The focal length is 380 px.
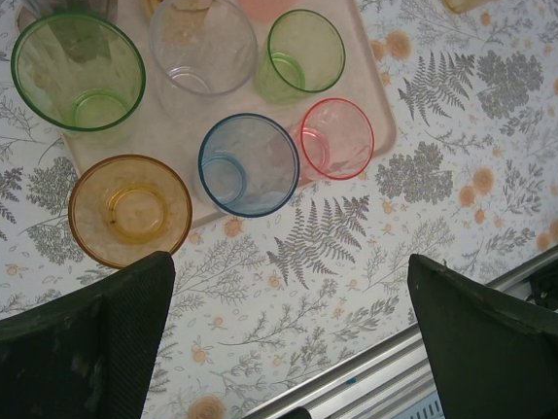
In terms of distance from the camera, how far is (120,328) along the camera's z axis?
104 millimetres

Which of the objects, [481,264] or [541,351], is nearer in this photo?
[541,351]

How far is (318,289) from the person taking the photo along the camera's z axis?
474 mm

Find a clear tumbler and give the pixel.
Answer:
(202,42)

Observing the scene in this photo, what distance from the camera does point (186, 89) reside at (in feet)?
0.95

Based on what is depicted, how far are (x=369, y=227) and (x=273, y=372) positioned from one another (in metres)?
0.22

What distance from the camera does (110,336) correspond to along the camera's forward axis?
0.10 meters

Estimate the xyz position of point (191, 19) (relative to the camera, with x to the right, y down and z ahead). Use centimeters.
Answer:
(-7.8, -16.7, 33.7)

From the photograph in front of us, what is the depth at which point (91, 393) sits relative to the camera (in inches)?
3.53

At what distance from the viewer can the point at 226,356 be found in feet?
1.43

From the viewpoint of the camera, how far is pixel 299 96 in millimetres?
387

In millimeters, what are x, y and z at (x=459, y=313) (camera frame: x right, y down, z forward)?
(49, 28, 101)

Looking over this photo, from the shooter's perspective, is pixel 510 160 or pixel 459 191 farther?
pixel 510 160

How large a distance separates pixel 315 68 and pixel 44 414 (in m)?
0.43

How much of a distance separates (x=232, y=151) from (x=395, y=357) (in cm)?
34.8

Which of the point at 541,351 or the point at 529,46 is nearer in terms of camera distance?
the point at 541,351

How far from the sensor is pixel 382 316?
504 millimetres

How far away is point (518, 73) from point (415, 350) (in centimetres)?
46.5
